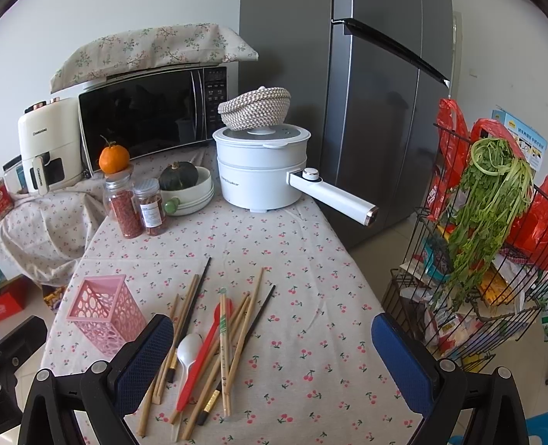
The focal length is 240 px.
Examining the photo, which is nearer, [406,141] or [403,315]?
[403,315]

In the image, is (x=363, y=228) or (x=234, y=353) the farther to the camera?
(x=363, y=228)

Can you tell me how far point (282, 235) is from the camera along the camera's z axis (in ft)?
1.670

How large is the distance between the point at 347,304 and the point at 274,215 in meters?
0.290

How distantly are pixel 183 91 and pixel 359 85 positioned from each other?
1.587 ft

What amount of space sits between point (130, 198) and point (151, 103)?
0.307 meters

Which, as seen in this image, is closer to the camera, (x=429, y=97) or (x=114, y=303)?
(x=114, y=303)

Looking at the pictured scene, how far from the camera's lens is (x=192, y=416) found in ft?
0.638

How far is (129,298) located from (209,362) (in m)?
0.139

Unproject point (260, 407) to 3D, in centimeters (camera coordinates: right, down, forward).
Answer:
(-1.6, 21.4, 21.6)

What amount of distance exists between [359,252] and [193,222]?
2.171 feet

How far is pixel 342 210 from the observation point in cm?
44.1

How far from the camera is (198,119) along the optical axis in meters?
0.649

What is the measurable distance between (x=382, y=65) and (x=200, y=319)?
0.770 metres

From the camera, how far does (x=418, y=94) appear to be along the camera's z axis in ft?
2.275

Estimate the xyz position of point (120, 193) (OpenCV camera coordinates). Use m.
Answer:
(-0.317, -0.068, 0.420)

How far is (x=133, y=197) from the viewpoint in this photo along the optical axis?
447 millimetres

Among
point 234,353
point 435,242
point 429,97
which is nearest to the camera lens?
point 234,353

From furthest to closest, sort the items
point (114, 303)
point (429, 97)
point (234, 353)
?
point (429, 97) > point (234, 353) > point (114, 303)

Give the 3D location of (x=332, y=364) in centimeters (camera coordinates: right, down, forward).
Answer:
(7.7, 18.4, 26.5)

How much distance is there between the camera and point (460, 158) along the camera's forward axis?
1.003ft

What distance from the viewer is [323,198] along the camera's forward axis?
0.469 m

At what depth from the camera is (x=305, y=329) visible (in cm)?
31.7
